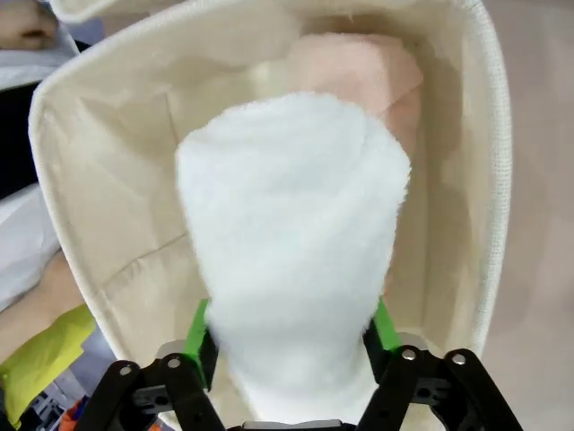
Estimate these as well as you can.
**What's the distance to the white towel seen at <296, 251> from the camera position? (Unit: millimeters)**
101 millimeters

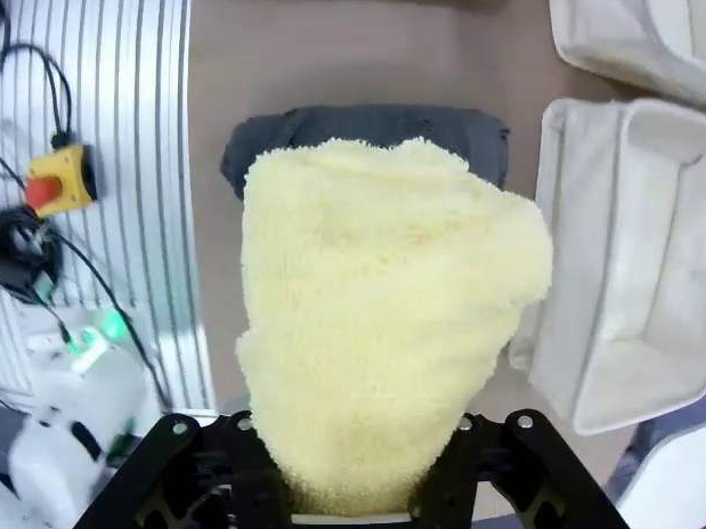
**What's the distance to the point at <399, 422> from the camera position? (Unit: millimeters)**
87 millimeters

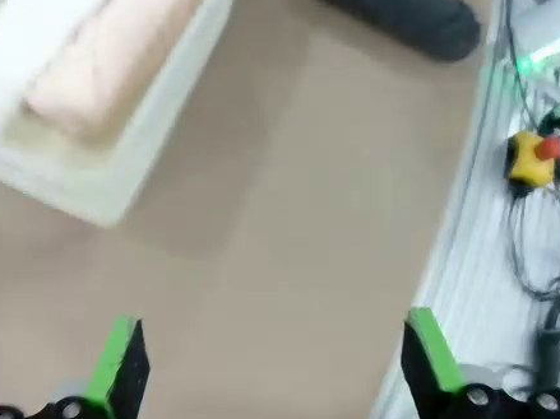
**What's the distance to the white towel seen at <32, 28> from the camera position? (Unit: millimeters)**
348 millimeters

